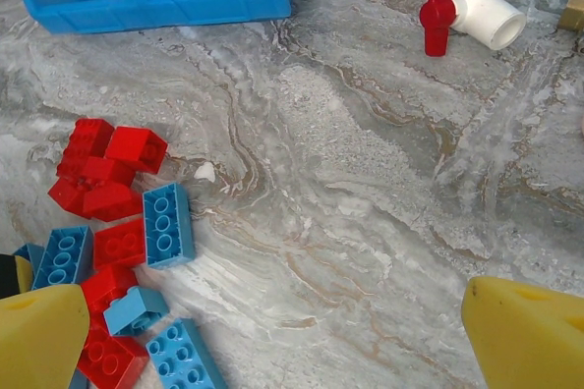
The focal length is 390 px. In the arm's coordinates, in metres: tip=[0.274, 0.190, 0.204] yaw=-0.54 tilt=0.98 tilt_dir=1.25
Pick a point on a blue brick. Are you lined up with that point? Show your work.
Blue brick: pixel (185, 364)
Where the gripper would land if it went straight down: (363, 337)
Gap right in the picture ≈ -0.119 m
Gap up in the picture ≈ -0.014 m
Picture right, in the arm's axes = (cos(yaw), sin(yaw)) = (cos(-0.54), sin(-0.54)) = (0.858, -0.514)
Picture up, in the arm's axes = (-sin(yaw), cos(yaw)) = (0.514, 0.858)
Move = gap right × picture right + gap up × picture up = -0.119 × (0.858, -0.514) + (-0.014) × (0.514, 0.858) = (-0.109, 0.049) m
Target = tip + move = (0.274, 0.190) + (-0.109, 0.049) = (0.165, 0.239) m
Length of the move = √((-0.109)² + 0.049²) = 0.120 m
Lined up (within 0.02 m)? 0.120 ≥ 0.02, so no
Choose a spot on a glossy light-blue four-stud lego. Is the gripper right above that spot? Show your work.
Glossy light-blue four-stud lego: pixel (67, 258)
Where the gripper would land if it went straight down: (363, 337)
Gap right in the picture ≈ -0.232 m
Gap up in the picture ≈ 0.065 m
Picture right, in the arm's axes = (cos(yaw), sin(yaw)) = (cos(-0.54), sin(-0.54)) = (0.858, -0.514)
Picture up, in the arm's axes = (-sin(yaw), cos(yaw)) = (0.514, 0.858)
Move = gap right × picture right + gap up × picture up = -0.232 × (0.858, -0.514) + 0.065 × (0.514, 0.858) = (-0.166, 0.175) m
Target = tip + move = (0.274, 0.190) + (-0.166, 0.175) = (0.108, 0.365) m
Length of the move = √((-0.166)² + 0.175²) = 0.241 m
Lined up (within 0.02 m)? 0.241 ≥ 0.02, so no
